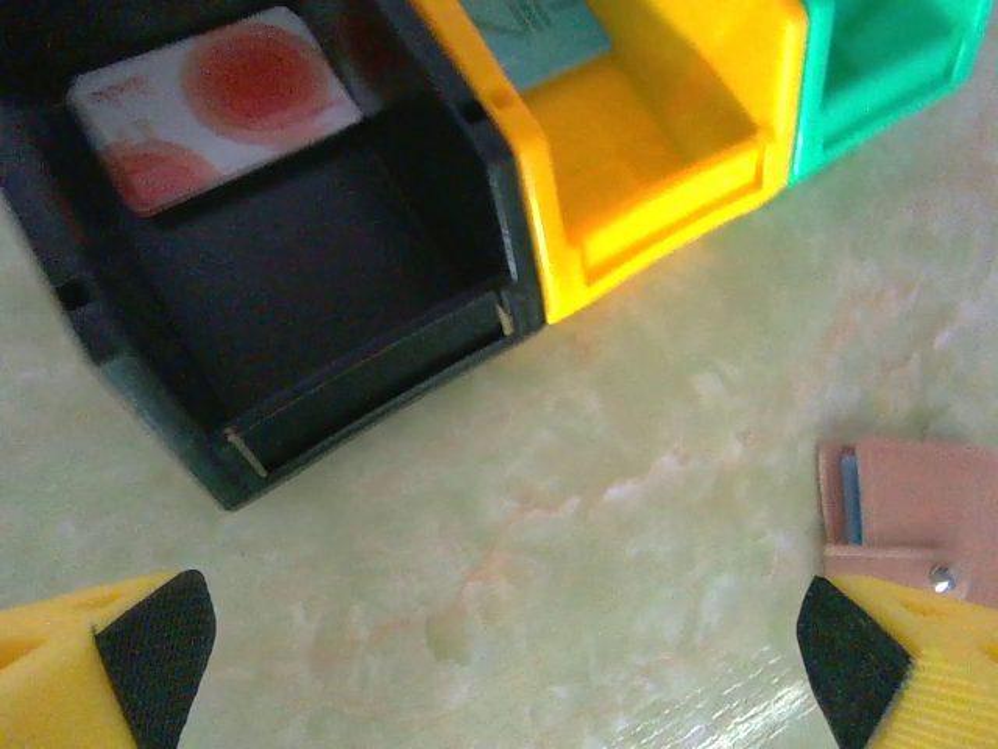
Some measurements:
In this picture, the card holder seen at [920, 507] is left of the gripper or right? right
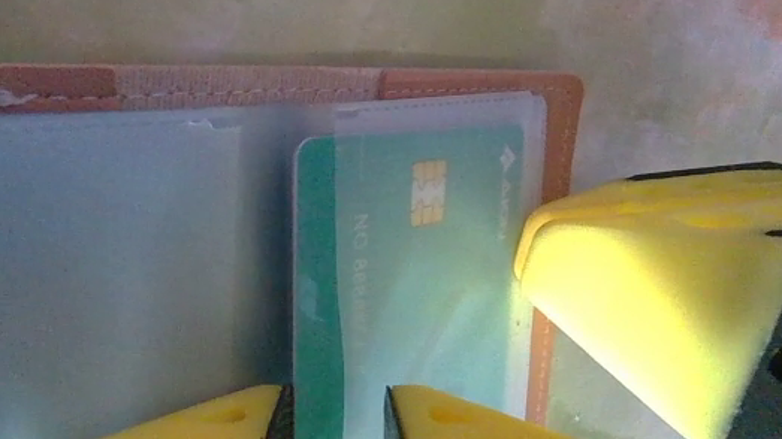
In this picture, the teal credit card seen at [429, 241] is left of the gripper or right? right
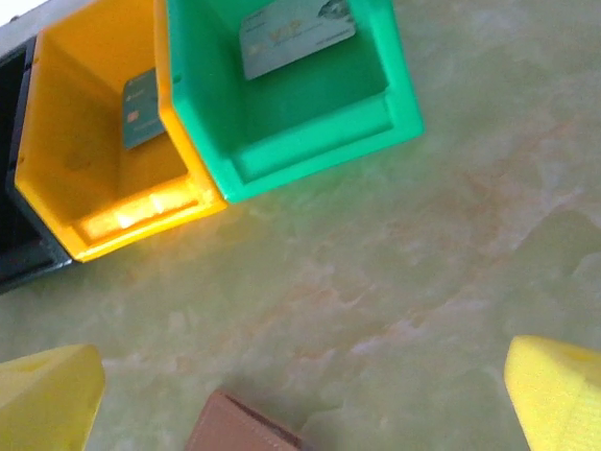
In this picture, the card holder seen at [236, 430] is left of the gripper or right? left
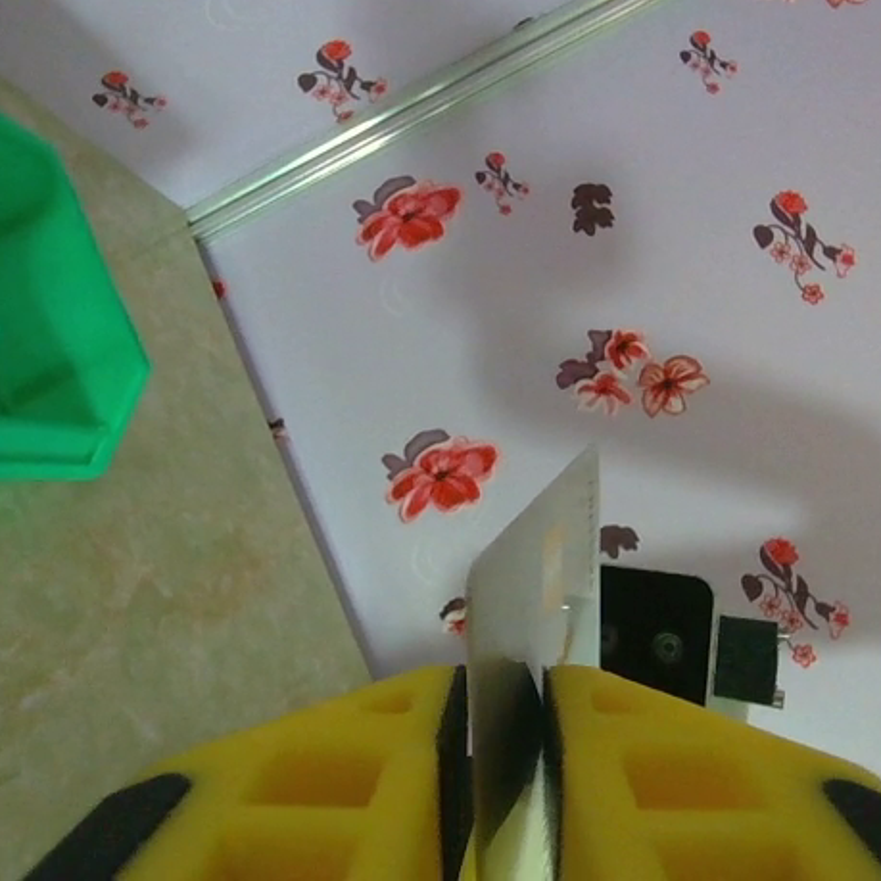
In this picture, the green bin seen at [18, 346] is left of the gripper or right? left
